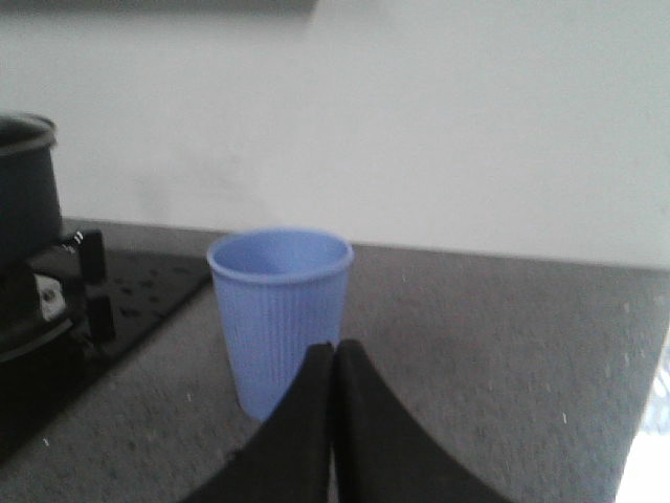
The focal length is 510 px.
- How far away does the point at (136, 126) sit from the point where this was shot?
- 60.4 cm
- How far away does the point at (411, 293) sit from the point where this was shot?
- 48.2 cm
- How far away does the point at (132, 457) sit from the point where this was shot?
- 28.4 cm
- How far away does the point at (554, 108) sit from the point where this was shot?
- 51.6 cm
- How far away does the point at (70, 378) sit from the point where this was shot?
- 34.2 cm
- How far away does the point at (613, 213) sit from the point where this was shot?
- 54.0 cm
